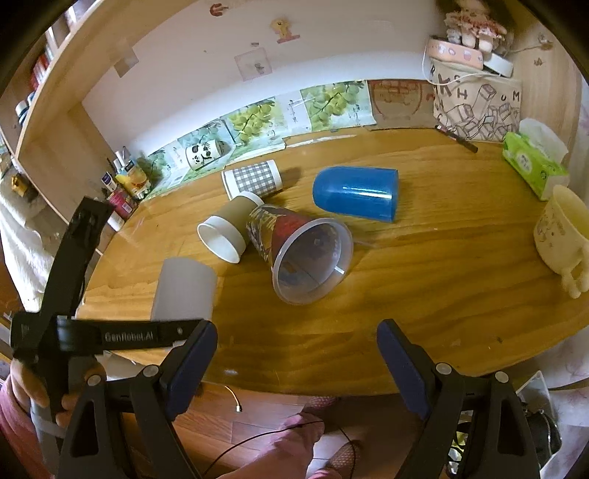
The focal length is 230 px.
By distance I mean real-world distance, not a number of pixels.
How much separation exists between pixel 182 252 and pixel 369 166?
34.3 cm

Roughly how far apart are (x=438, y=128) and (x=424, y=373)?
489 mm

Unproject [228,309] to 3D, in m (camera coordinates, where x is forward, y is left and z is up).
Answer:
(0.262, 0.084, -0.059)

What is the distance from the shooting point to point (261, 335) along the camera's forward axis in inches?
9.10

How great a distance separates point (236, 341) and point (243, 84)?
0.521 metres

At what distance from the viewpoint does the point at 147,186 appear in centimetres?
57.5

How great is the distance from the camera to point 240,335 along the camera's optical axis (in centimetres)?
23.8

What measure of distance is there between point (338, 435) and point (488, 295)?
2.673ft

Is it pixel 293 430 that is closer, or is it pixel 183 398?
pixel 183 398

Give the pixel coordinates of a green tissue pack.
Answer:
(534,166)

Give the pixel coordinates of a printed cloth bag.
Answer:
(479, 107)

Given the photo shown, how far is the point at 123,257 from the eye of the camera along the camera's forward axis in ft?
1.409

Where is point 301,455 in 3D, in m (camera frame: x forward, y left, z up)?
(0.434, -0.009, -0.515)

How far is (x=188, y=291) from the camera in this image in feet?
0.638

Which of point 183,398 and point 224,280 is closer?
point 183,398

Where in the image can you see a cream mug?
(563, 240)

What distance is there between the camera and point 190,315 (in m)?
0.188

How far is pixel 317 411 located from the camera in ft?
2.466

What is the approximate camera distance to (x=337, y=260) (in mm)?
238

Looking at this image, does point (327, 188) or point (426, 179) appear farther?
point (426, 179)
